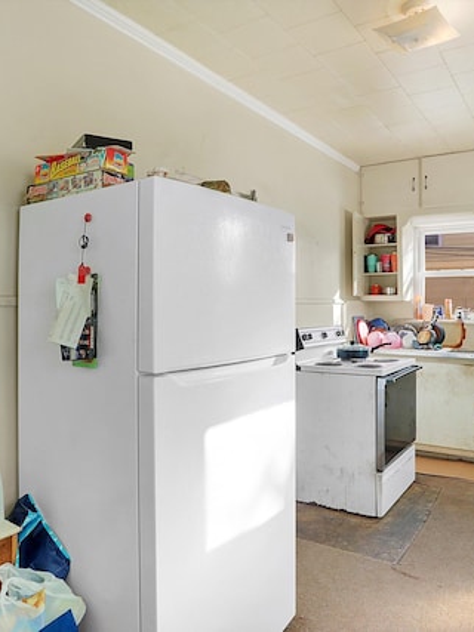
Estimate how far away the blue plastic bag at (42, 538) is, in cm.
159.0
